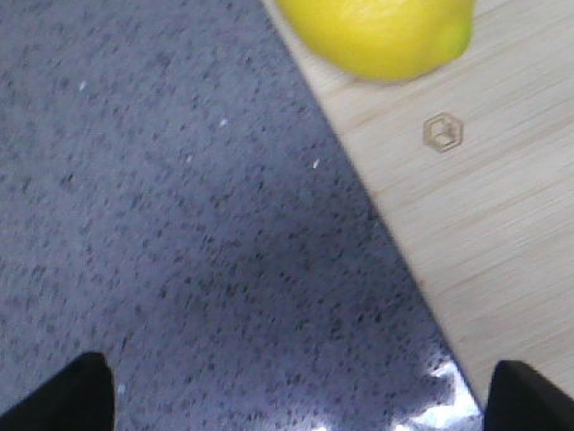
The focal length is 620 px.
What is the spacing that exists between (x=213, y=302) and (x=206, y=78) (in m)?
0.107

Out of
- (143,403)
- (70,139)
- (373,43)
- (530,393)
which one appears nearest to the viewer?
(530,393)

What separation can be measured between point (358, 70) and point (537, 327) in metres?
0.126

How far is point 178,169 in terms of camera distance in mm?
296

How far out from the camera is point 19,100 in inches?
12.21

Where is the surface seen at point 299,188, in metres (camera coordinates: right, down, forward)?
(0.006, -0.012, 0.288)

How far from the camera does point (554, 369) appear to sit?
0.812ft

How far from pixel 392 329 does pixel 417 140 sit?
0.273 feet

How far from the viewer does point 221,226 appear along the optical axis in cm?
28.9

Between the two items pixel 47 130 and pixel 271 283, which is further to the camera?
pixel 47 130

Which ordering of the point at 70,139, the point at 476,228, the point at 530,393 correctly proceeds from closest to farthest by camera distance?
the point at 530,393
the point at 476,228
the point at 70,139

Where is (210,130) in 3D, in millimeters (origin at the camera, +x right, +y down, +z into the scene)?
(-36, -40, 297)

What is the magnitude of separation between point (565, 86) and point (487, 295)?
0.314 ft

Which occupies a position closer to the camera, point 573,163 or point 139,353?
point 573,163

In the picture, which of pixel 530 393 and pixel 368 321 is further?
pixel 368 321

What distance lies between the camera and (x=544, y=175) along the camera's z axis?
0.260 metres

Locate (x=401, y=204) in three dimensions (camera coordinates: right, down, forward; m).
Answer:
(0.049, -0.005, 0.264)

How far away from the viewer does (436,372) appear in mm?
269

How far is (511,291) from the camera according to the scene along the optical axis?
0.254 metres

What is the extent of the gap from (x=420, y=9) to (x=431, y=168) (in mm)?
71

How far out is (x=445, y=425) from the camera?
264 millimetres

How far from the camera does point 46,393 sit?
0.095m

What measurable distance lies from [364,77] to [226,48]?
0.277 feet
